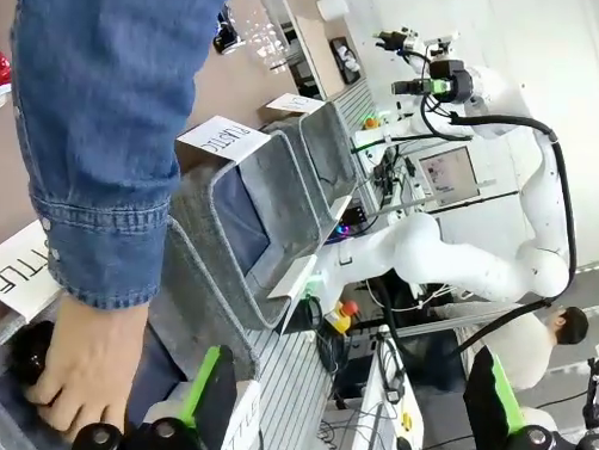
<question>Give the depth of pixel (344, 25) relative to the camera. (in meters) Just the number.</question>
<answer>2.595</answer>
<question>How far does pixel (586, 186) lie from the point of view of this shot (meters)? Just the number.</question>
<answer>3.105</answer>
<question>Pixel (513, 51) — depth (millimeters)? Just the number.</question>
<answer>2853</answer>
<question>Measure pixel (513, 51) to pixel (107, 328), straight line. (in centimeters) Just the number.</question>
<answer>341.9</answer>
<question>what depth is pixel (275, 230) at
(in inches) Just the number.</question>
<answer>31.3</answer>
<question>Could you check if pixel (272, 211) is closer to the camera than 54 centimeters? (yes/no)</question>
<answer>no</answer>
